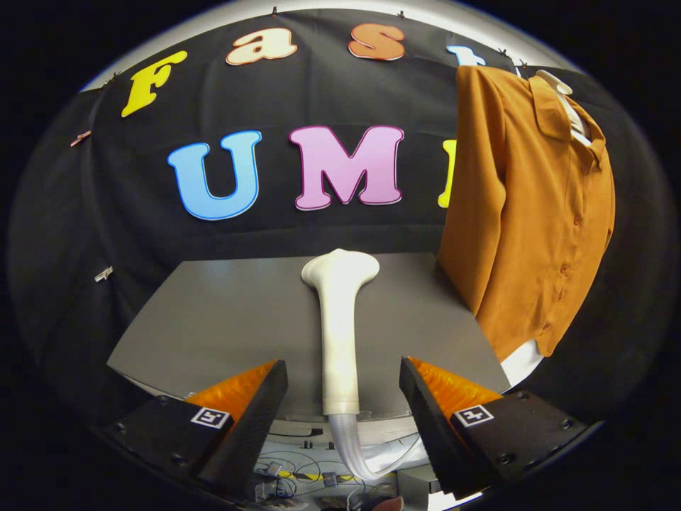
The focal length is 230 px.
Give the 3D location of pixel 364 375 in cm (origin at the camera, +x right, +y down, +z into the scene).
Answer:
(2.4, 13.9, 20.6)

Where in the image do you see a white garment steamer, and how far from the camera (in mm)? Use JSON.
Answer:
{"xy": [341, 326], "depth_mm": 240}

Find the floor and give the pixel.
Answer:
[313, 475]

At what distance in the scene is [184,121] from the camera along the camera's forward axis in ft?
1.56

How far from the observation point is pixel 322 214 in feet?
2.45

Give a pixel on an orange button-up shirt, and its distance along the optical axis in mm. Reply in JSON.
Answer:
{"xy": [529, 213], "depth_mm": 216}

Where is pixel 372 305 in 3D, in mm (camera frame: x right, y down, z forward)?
(44, 78, 307)

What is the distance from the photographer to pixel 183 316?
0.924 feet

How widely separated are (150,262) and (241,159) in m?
0.58

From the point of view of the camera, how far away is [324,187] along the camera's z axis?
27.74 inches

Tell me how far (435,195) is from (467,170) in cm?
58.2

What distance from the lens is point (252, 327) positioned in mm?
270

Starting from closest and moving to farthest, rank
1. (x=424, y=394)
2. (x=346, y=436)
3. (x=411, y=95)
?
(x=424, y=394) < (x=346, y=436) < (x=411, y=95)

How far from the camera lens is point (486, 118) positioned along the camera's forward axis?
182 millimetres

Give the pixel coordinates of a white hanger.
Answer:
(560, 89)

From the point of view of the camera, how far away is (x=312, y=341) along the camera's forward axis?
252 mm

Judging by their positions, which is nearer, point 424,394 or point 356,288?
point 424,394

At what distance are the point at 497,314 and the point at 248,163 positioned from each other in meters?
0.74

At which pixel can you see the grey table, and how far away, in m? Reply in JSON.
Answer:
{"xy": [213, 326], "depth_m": 0.268}

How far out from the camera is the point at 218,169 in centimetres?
59.6

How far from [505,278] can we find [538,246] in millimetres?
78

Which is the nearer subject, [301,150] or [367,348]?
[367,348]
